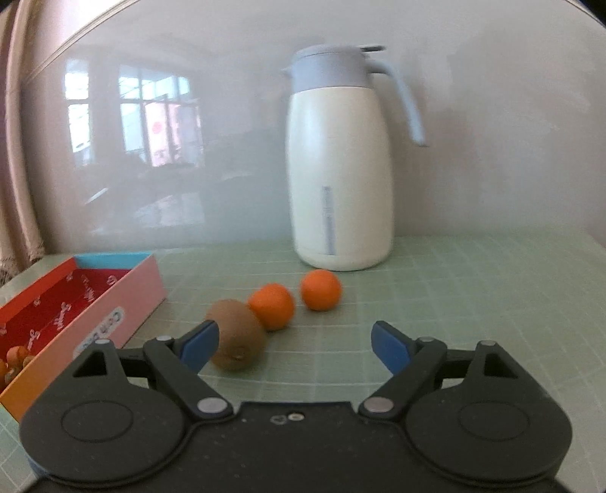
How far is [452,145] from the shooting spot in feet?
1.196

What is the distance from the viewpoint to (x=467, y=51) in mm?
294

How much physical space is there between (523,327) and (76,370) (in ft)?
1.011

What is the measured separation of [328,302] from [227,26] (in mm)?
456

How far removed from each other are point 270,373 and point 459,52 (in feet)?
1.650

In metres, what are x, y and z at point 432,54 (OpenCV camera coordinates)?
(0.208, -0.312, 0.312)

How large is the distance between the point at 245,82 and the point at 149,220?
0.320 metres

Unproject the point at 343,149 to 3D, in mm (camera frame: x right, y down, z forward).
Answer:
(50, -115, 283)

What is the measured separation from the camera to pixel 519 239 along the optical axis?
35.9cm

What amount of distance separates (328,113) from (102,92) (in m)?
0.498

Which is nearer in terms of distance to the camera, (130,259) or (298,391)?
(298,391)

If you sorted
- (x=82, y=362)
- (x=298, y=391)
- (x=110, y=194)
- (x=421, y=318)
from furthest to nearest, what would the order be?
(x=110, y=194) → (x=421, y=318) → (x=298, y=391) → (x=82, y=362)

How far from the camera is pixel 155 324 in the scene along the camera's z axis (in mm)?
271

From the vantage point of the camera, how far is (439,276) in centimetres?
29.7

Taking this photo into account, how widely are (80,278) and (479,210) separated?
0.639 meters

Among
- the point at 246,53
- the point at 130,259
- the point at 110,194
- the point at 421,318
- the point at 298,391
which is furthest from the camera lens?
the point at 110,194

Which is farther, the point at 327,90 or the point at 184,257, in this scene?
the point at 184,257

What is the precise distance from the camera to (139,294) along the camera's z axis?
26.5 centimetres

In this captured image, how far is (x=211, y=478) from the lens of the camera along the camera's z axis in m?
0.036

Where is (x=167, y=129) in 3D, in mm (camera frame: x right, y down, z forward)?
(-229, -228, 428)

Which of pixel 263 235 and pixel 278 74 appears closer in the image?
pixel 278 74

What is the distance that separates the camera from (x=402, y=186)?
407 millimetres

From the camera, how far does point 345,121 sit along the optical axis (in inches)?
10.75
